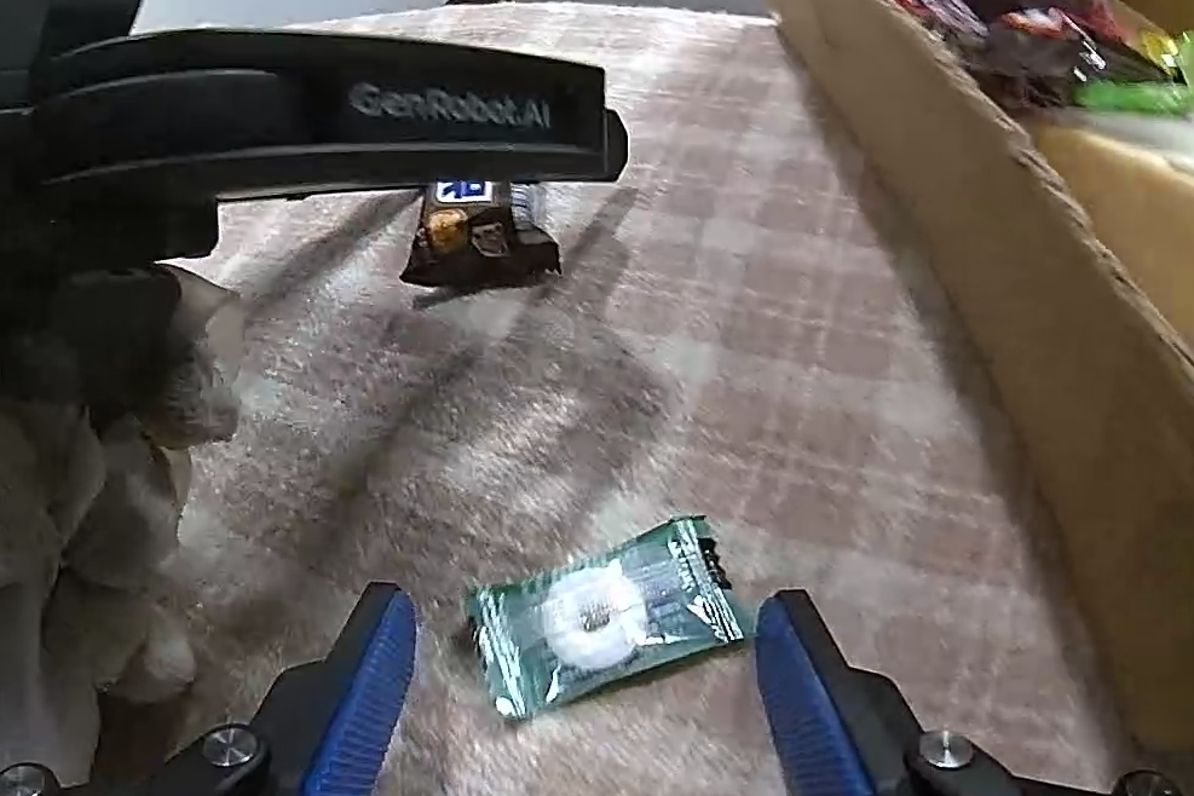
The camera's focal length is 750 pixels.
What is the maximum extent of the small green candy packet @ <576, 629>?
I'd put the small green candy packet @ <576, 629> at 4.5 centimetres.
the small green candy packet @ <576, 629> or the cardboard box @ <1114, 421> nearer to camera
Pretty sure it's the cardboard box.
